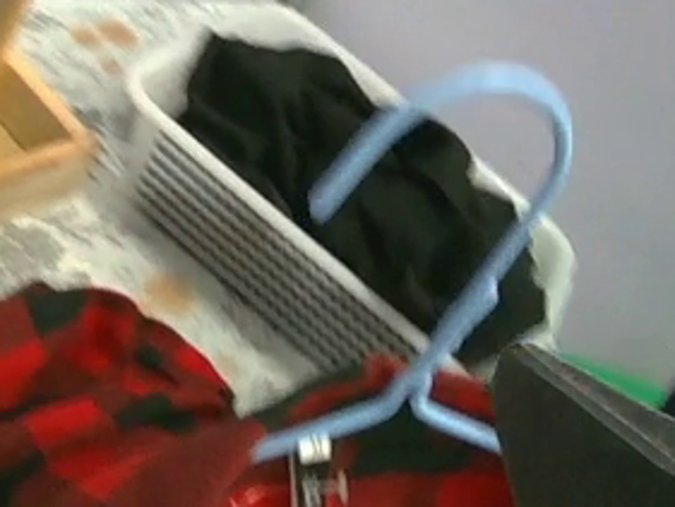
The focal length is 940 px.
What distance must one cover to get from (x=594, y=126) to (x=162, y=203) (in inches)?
17.94

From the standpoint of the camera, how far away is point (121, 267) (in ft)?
2.162

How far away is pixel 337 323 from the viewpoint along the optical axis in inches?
25.84

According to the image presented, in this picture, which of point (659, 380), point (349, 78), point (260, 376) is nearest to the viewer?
point (260, 376)

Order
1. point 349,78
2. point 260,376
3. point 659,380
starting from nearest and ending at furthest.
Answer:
point 260,376 < point 349,78 < point 659,380

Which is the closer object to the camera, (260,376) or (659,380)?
(260,376)

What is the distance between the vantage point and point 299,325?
26.94 inches

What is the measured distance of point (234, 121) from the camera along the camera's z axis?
67.5 cm

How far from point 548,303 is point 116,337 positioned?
0.372m

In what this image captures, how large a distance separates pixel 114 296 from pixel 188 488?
31.4 centimetres

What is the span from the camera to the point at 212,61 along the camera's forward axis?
2.296ft

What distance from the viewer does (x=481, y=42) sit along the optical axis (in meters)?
0.987

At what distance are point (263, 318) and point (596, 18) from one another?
0.455 m

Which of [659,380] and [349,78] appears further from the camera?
[659,380]

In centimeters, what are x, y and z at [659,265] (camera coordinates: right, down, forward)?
(29.7, 1.1, 90.8)

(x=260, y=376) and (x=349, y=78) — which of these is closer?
(x=260, y=376)

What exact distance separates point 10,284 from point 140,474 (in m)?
0.389

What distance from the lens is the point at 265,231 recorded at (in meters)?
0.633

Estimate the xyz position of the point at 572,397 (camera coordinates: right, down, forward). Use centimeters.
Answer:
(2.8, 1.8, 11.9)

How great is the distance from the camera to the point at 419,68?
3.408 feet

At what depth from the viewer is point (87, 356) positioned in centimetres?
50.8

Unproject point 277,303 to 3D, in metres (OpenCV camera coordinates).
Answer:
(-0.045, 0.037, 0.682)

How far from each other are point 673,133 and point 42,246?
22.75 inches
